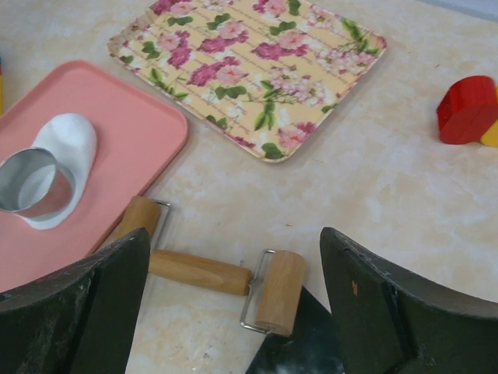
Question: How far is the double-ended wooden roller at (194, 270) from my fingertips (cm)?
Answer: about 14.9 centimetres

